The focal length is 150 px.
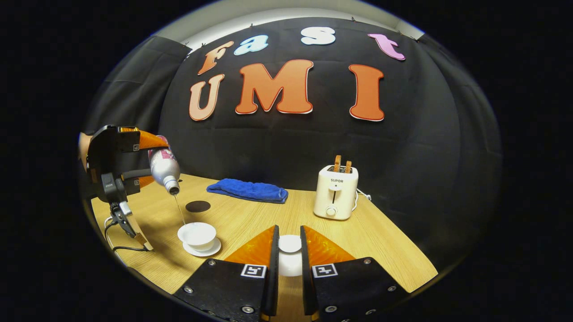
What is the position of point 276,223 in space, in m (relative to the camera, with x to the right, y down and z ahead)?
(-0.031, 0.190, 0.373)

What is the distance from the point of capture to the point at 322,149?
55.5 centimetres

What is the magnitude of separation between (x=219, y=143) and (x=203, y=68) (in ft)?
2.102

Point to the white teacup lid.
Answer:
[289,244]

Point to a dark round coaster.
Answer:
(198,206)

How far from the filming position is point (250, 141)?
0.633 metres

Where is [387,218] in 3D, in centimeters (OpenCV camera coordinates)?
(31.3, 19.1, 33.7)

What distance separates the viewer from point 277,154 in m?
0.614

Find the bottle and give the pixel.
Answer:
(164, 166)

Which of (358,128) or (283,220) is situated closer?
(283,220)

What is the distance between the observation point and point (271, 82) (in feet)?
1.745

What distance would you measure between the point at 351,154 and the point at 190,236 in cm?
58.4

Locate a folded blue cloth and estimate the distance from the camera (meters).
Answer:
(248, 190), 0.585 meters

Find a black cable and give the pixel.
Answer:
(137, 249)

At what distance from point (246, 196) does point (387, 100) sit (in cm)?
70.4

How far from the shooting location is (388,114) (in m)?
0.419

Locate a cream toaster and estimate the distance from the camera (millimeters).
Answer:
(335,192), 360 millimeters

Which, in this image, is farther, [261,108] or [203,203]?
[261,108]

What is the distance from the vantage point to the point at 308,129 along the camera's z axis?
54.8 centimetres

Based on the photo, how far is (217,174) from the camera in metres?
0.724

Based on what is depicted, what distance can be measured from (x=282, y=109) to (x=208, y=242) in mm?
564

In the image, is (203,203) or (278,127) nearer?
(203,203)

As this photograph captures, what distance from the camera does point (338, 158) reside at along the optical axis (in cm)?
43.8
